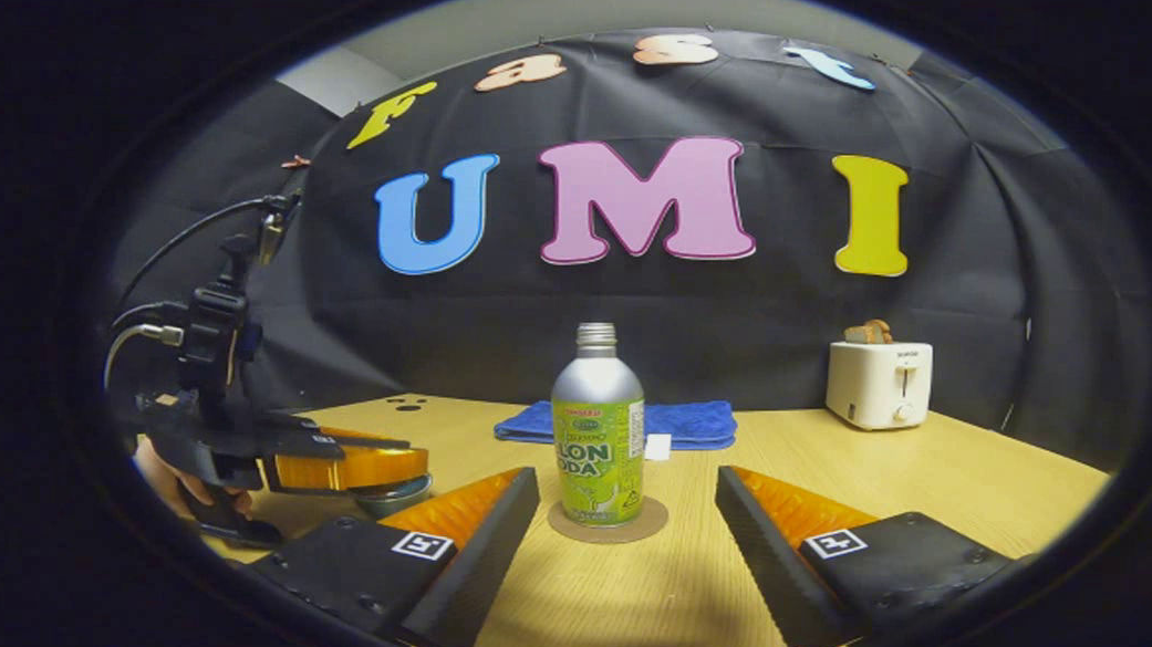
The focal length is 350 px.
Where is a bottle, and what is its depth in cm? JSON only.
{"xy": [598, 424], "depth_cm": 21.9}
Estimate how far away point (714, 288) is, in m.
0.544
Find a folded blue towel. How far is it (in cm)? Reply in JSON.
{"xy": [680, 421], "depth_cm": 48.4}
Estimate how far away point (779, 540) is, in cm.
8.4
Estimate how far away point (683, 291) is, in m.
0.553
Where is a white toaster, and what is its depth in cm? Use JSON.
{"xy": [879, 383], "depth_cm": 38.7}
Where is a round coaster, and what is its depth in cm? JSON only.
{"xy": [611, 533], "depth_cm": 23.2}
